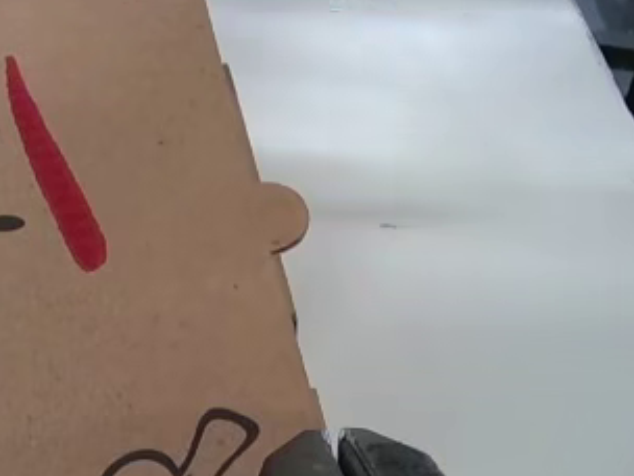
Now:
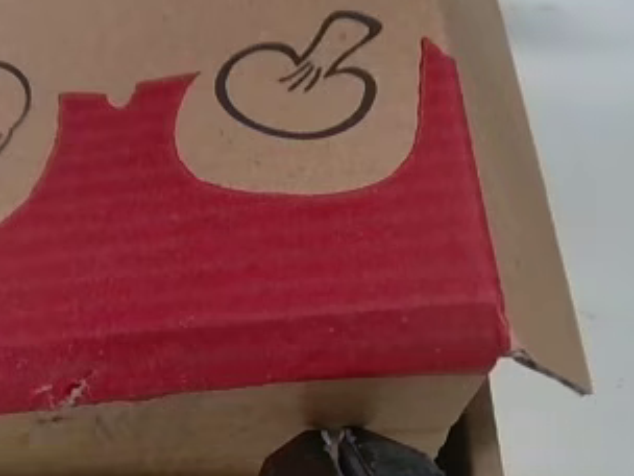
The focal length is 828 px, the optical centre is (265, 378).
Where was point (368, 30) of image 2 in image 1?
[245, 434]
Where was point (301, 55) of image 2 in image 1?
[180, 466]
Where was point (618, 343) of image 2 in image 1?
out of view
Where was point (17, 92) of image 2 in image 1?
out of view
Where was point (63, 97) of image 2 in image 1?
out of view
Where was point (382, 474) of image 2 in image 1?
on the gripper
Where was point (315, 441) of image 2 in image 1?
on the gripper
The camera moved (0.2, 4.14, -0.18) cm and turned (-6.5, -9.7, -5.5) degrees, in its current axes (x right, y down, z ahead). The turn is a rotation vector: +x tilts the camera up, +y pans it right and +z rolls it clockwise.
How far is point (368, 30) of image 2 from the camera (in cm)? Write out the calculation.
Same point in image 1: (245, 434)
Lens distortion: small
With the camera's turn undone = (245, 434) rotated by (6.5, 9.7, 5.5) degrees = (385, 345)
Parallax in y = 345 − 30 = 315 px
Pixels from centre = 345 − 378 = -33 px
Depth = (focal length × move down − pixels from centre × move ahead) ÷ parallax = (828 × 4.14 − (-33) × (-0.18)) ÷ 315 = (3427.92 − 5.94) ÷ 315 = 3421.98 ÷ 315 = 10.9 cm
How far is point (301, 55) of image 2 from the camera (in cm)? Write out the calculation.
Same point in image 1: (180, 466)
Lens distortion: small
With the camera's turn undone = (180, 466) rotated by (6.5, 9.7, 5.5) degrees = (317, 370)
Parallax in y = 370 − 55 = 315 px
Pixels from centre = 370 − 378 = -8 px
Depth = (focal length × move down − pixels from centre × move ahead) ÷ parallax = (828 × 4.14 − (-8) × (-0.18)) ÷ 315 = (3427.92 − 1.44) ÷ 315 = 3426.48 ÷ 315 = 10.9 cm
